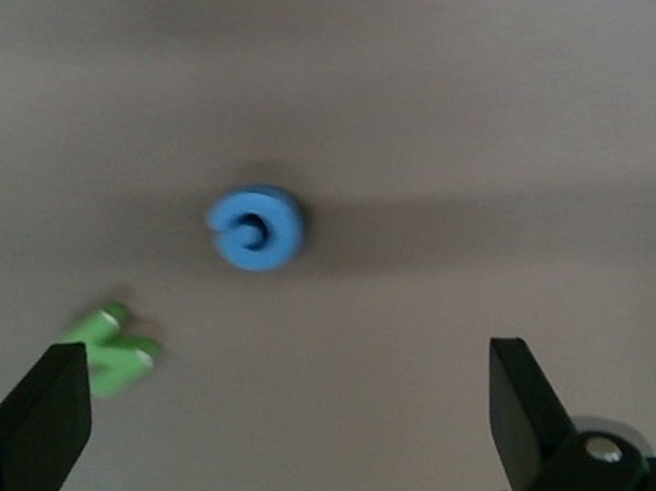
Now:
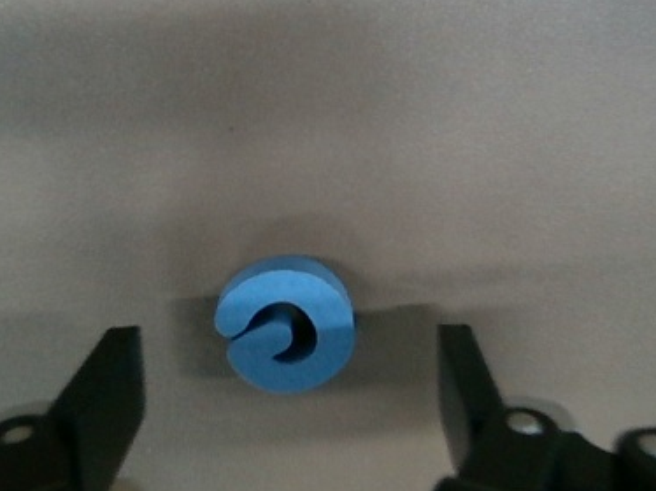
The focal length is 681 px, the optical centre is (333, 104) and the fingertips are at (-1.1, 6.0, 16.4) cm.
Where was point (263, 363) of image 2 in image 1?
[239, 249]
